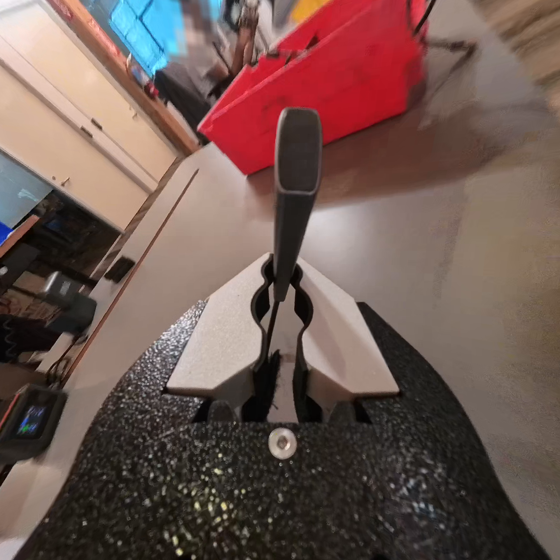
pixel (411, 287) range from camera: 16.4 cm
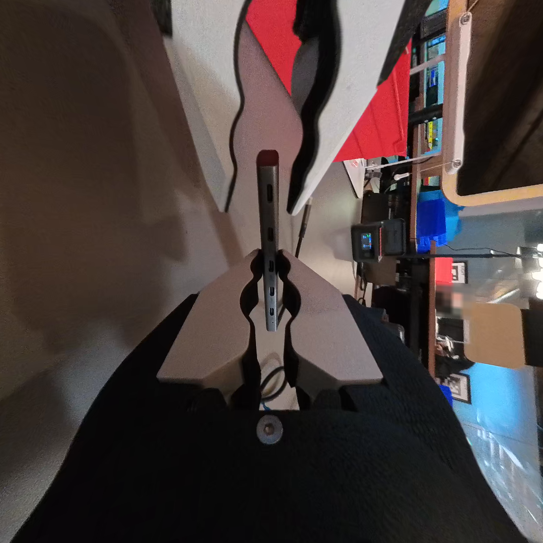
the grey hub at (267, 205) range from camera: 10.2 cm
